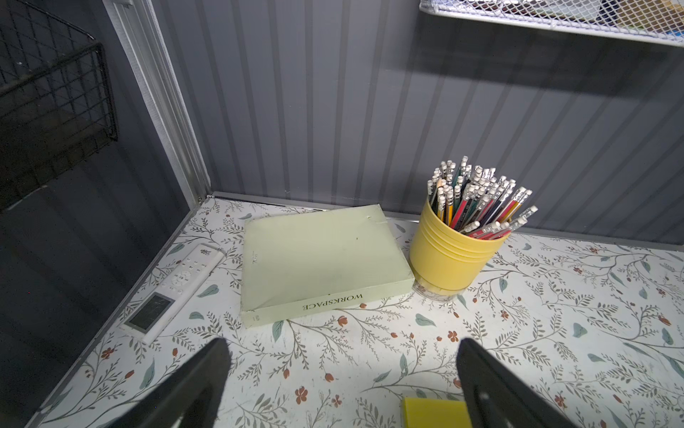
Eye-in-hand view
**Question:** If I add a logo on one half, which half keeps it off the white remote at pixel (155, 312), left or right?
**Answer:** Right.

**Question:** After a 180-degree roll of the camera about its lens axis, is the yellow pencil cup at pixel (447, 256) pictured to the right or left of the white remote at pixel (155, 312)?
**Answer:** Left.

**Question:** To line the yellow pencil cup at pixel (447, 256) up horizontally with the pale green book at pixel (324, 260) in the image, which way should it slide, right or left?
**Answer:** Left.

